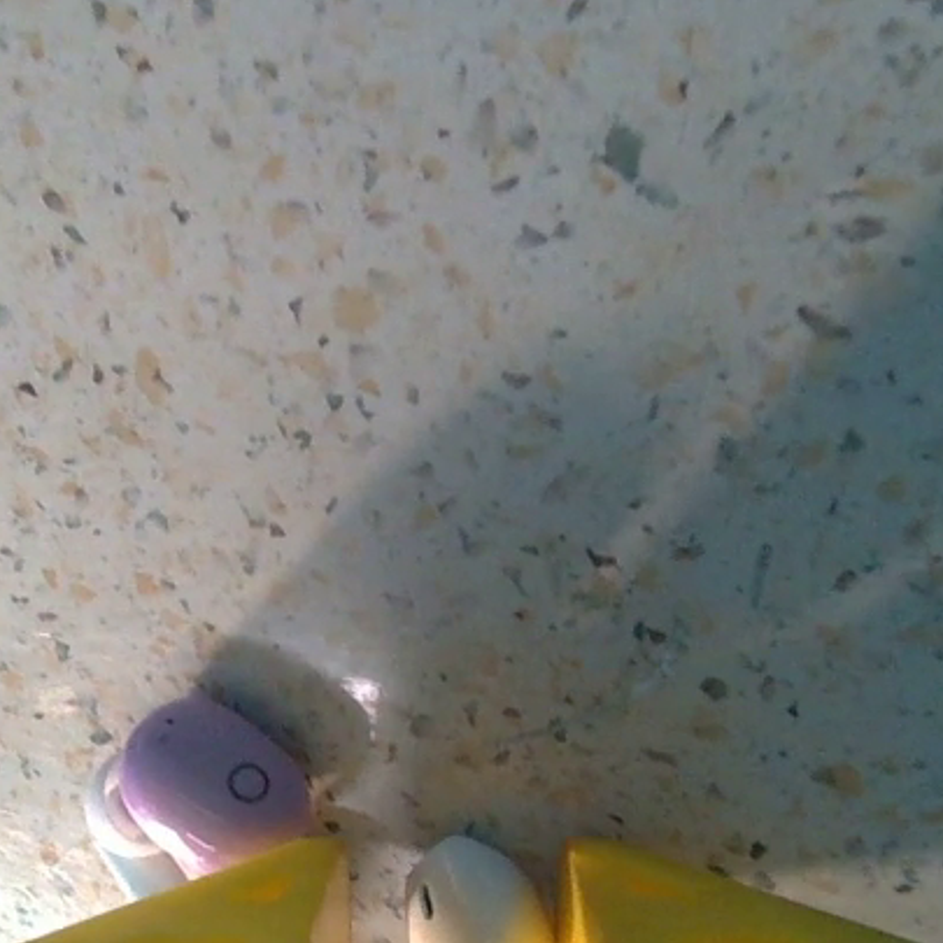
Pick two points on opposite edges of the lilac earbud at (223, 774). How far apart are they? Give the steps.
Real span ~ 1.8 cm
Endpoints: (126, 810), (286, 752)
Span in pixels = sqrt((286 - 126)**2 + (810 - 752)**2) = 170 px
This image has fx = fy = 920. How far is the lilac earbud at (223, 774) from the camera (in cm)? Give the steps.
Distance from the camera = focal length * real span / span in pixels = 920 * 1.8 / 170 = 9.7 cm
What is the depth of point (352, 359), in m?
0.09
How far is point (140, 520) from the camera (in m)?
0.10
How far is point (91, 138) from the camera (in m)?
0.09
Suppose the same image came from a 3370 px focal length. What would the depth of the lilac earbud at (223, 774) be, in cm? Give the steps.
Distance from the camera = focal length * real span / span in pixels = 3370 * 1.8 / 170 = 35.7 cm
